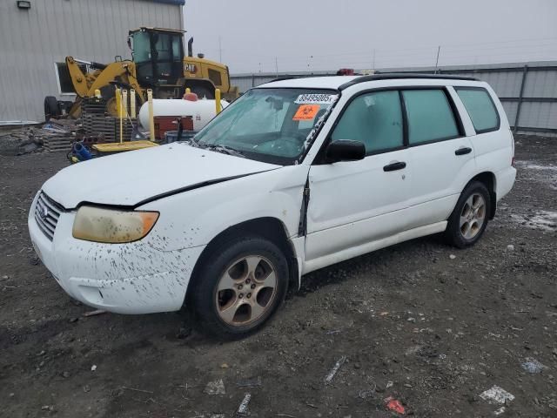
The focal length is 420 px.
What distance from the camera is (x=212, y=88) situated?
51.7ft

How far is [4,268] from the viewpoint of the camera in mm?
4008

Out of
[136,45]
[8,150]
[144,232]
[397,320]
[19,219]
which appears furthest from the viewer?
[136,45]

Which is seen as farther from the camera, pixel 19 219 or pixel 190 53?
pixel 190 53

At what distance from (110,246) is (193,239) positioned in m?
0.47

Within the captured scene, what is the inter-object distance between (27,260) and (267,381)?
2.95m

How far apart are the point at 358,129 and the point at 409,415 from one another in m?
2.04

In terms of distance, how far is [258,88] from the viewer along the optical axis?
13.2 feet

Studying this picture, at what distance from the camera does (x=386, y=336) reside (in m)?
2.98

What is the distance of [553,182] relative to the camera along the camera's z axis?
25.4ft

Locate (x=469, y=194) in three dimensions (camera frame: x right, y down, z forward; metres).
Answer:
(1.94, -0.15, 4.30)

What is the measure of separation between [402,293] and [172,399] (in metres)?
2.08

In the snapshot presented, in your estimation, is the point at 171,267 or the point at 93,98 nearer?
the point at 171,267

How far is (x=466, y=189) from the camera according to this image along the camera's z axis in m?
4.27

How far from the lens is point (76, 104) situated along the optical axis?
14.4 metres

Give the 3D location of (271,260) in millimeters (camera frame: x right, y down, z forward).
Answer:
(-51, 355, 2908)

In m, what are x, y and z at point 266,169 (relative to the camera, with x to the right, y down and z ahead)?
(-0.08, -0.27, 2.85)

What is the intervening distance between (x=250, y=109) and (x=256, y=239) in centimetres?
149

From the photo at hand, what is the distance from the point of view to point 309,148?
302 cm

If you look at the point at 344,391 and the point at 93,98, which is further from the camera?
the point at 93,98

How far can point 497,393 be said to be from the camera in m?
2.44

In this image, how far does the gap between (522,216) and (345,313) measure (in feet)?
12.3

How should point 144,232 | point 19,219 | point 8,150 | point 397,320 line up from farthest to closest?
point 8,150, point 19,219, point 397,320, point 144,232
